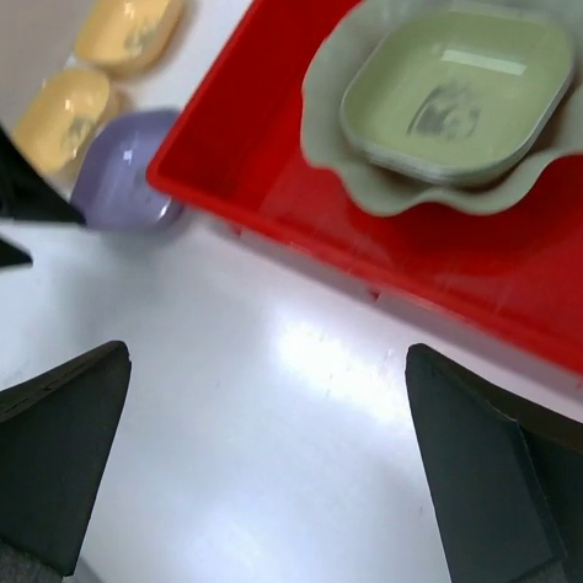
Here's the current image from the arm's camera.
For the fingertips to be even with the red plastic bin near (559, 276), the arm must advance 13.8 centimetres.
For the fingers to line up with the red plastic bin near (559, 276), the hand should shift 19.2 centimetres right.
